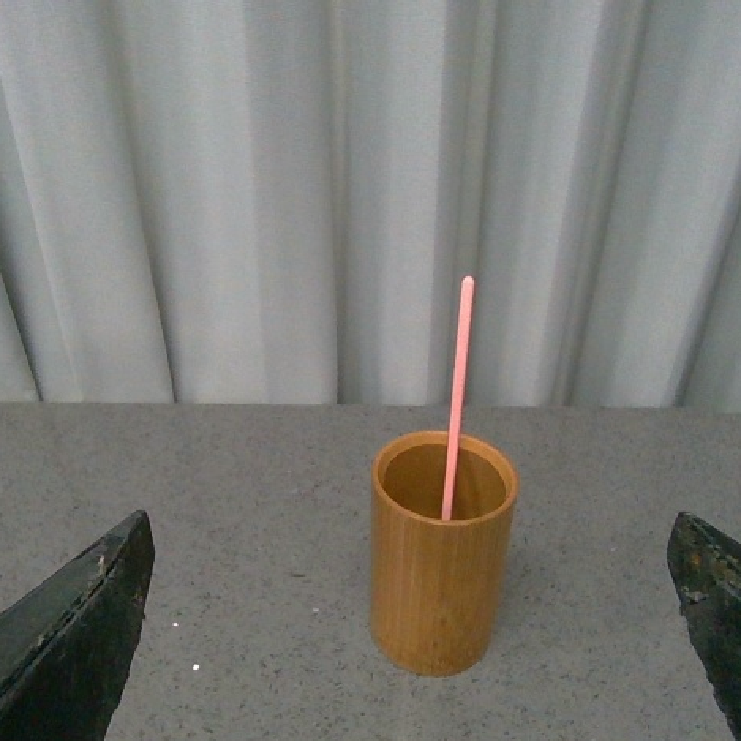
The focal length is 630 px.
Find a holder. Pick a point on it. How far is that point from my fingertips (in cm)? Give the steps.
Where the fingertips would meet: at (395, 528), depth ≈ 10.0 cm
Holder: at (444, 575), depth ≈ 34.0 cm
Ahead = object depth - fingertip depth = 34.0 - 10.0 = 24.0 cm
Right of the fingertips ≈ 4.5 cm
Down from the fingertips ≈ 8.0 cm
Straight-line distance = √(ahead² + right² + down²) = √(24.0² + 4.5² + 8.0²) = 25.7 cm
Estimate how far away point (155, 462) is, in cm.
57.5
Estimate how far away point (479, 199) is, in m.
0.60
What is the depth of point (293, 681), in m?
0.39
